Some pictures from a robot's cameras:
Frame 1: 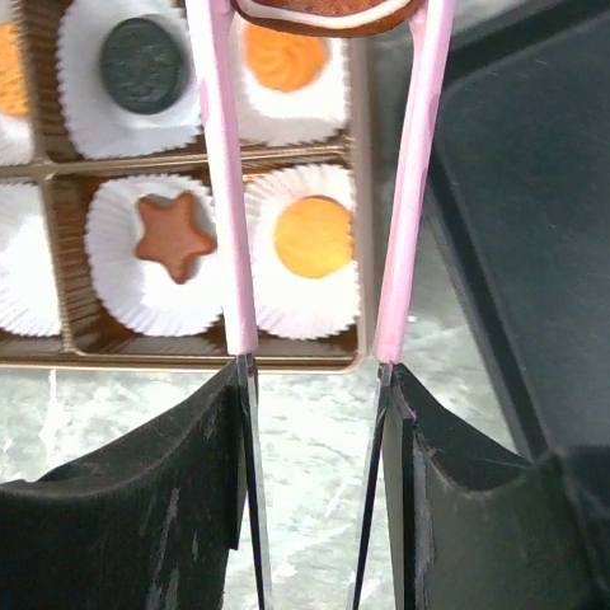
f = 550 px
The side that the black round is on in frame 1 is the left.
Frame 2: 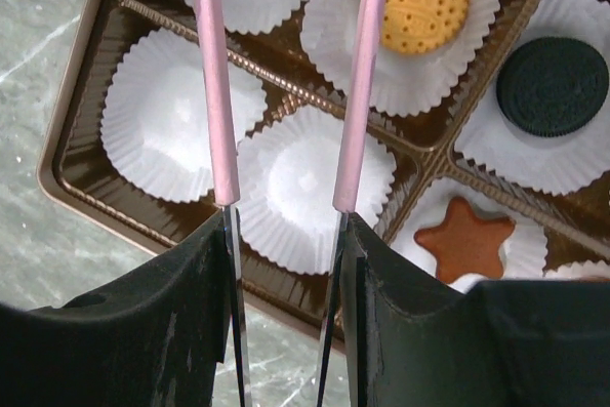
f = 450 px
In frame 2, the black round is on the right.
